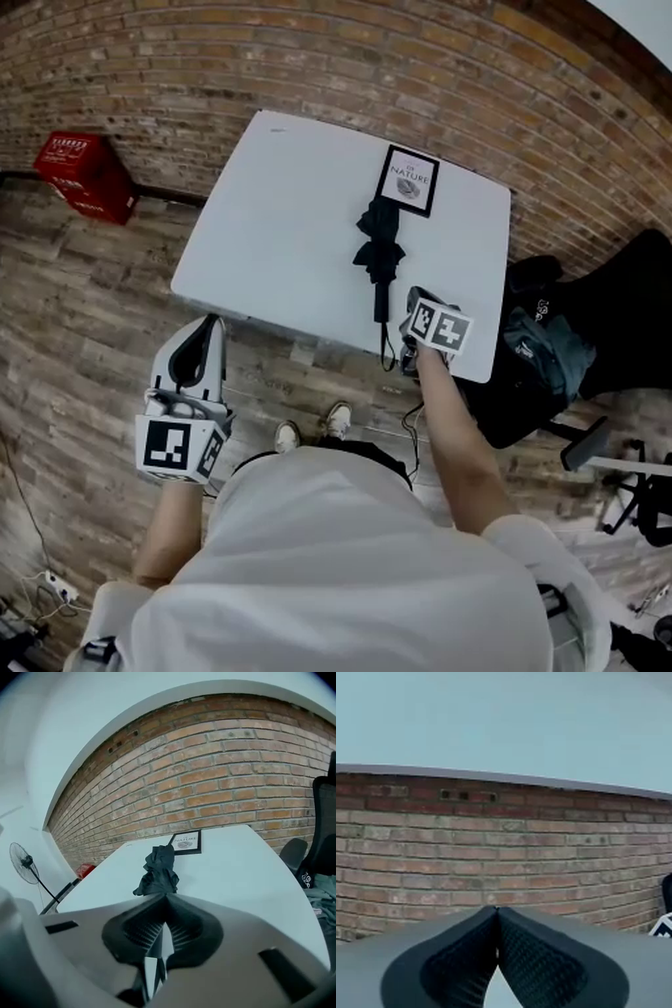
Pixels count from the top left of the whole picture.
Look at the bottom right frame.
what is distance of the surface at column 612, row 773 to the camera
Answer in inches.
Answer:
About 31.6 in.
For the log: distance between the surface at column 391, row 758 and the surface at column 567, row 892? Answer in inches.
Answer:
About 33.9 in.
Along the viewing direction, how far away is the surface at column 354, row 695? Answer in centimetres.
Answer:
About 56.4 cm.
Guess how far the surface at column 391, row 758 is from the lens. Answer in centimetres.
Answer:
About 59.7 cm.
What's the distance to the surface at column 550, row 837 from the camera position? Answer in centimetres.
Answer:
About 85.4 cm.
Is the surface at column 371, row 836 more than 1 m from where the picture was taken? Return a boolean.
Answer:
False
